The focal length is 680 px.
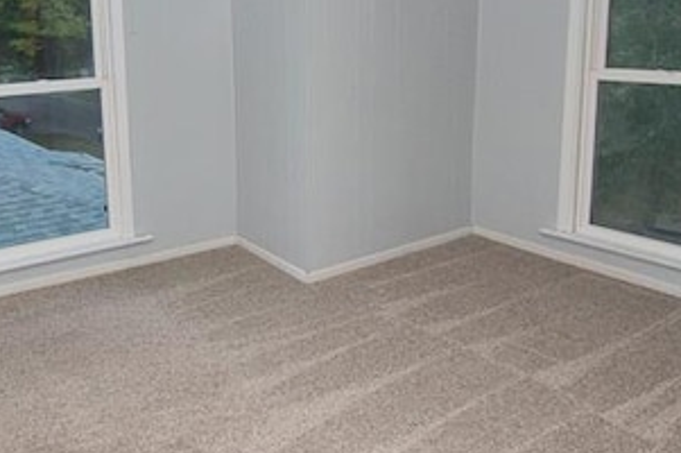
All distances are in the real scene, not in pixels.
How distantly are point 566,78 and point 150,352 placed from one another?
2475 mm

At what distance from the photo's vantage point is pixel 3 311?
3033 millimetres

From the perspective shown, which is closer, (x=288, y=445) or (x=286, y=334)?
(x=288, y=445)

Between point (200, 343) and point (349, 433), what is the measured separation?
0.82m

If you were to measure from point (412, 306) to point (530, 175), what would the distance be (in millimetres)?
1167

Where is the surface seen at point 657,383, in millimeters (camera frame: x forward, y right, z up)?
(2731, 1098, -535)

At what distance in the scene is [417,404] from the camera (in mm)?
2520

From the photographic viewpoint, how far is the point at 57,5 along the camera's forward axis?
10.1ft

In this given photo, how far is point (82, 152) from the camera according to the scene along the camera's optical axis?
3.45 m

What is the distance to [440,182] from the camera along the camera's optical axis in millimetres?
4035

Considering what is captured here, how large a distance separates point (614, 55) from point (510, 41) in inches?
21.2

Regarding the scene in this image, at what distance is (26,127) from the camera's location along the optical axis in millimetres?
3227

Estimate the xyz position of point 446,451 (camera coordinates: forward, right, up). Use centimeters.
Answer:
(228, 31, -68)

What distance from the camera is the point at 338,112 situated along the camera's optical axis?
11.3ft

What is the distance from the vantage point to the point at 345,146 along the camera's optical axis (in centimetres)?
351

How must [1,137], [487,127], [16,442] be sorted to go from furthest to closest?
[487,127]
[1,137]
[16,442]

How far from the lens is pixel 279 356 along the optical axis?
2.78m

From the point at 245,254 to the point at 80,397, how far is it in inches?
60.0

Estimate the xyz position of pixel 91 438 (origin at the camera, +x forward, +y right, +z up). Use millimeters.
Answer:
(2216, -820, -686)

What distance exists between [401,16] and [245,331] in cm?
184

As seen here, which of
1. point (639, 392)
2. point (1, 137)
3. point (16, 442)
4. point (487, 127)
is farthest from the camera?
point (487, 127)

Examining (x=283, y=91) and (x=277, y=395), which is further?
(x=283, y=91)

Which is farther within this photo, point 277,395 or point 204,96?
point 204,96
